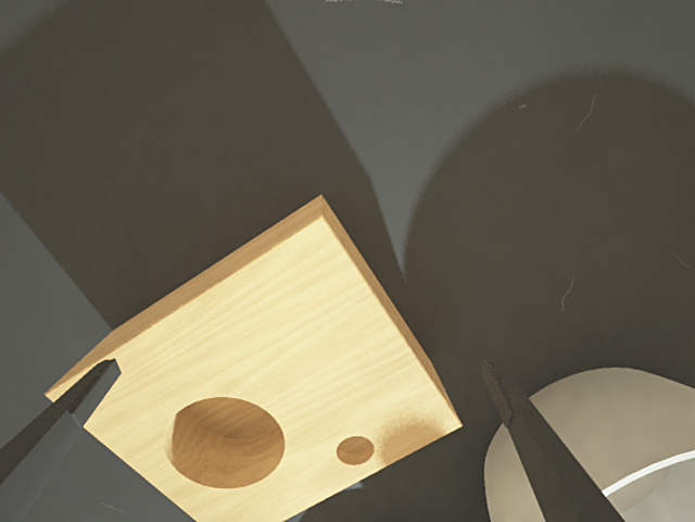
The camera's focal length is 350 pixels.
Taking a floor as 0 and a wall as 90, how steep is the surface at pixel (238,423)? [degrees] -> 0
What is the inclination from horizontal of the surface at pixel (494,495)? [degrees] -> 78
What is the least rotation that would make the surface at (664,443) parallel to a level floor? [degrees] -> 89
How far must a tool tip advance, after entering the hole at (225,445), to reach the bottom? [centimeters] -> 2
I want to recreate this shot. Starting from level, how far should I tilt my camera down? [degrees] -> 70
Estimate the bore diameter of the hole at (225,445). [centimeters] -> 4
